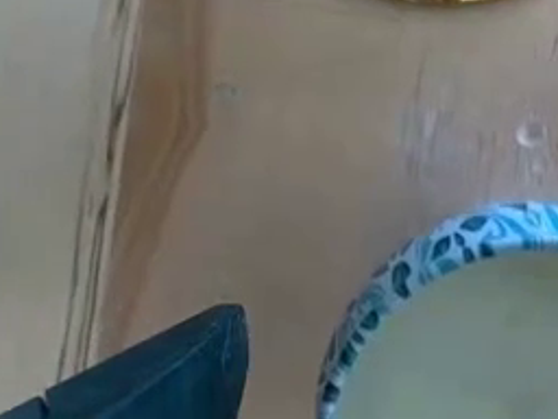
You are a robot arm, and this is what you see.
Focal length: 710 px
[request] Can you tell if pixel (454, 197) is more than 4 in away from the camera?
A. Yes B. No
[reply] A. Yes
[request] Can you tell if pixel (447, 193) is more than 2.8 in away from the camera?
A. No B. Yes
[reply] B. Yes
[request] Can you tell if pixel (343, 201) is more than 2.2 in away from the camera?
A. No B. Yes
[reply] B. Yes
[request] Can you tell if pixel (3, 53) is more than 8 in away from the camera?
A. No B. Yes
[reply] A. No
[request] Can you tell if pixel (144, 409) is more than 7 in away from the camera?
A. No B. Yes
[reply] A. No
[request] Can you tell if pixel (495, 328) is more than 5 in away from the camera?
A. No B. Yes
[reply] A. No
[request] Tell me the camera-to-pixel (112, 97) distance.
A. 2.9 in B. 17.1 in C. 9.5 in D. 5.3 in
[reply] D. 5.3 in
